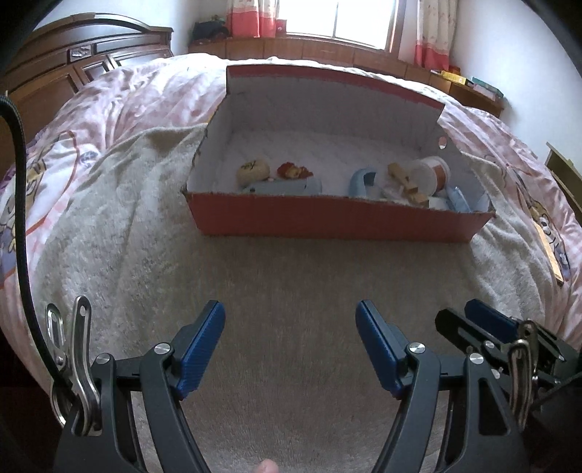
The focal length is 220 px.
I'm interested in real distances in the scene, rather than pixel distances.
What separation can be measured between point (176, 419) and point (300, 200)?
12.6 cm

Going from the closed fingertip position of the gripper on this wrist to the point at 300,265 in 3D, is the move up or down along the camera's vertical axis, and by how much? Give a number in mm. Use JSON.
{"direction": "up", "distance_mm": 20}

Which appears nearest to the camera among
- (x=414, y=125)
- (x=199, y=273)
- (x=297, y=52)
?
(x=199, y=273)

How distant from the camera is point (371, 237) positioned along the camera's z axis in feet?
0.568

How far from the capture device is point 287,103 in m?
0.226

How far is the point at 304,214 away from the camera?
14.7 cm

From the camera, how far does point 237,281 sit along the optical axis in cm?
15.4

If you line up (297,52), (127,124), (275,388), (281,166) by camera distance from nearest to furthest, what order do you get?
(275,388) < (281,166) < (127,124) < (297,52)

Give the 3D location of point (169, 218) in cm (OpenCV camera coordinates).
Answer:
(-10.9, -2.3, 17.7)

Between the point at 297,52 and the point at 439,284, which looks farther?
the point at 297,52

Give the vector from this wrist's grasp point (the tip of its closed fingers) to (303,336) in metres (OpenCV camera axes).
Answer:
(0.008, 0.025, 0.007)

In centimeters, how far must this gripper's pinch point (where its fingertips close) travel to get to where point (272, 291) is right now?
2.5

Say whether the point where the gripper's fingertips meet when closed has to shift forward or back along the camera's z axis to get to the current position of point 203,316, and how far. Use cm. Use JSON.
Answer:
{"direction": "back", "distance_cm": 3.5}

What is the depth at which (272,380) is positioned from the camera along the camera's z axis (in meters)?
0.121

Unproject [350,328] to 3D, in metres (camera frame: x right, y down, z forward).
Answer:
(0.040, 0.057, 0.142)

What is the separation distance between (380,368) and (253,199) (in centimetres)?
11.5

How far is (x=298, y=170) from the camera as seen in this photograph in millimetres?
194

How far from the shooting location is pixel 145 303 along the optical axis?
0.134 meters

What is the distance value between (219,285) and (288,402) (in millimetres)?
93

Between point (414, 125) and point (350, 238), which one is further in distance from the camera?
point (414, 125)

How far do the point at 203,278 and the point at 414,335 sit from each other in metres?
0.162

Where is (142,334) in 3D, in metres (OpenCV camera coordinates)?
(-0.104, 0.063, 0.122)

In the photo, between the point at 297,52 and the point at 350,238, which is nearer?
the point at 350,238

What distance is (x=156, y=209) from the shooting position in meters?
0.180

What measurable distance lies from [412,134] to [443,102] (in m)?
0.480

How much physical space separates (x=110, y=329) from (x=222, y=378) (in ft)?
0.304

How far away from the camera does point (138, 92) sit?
0.384m
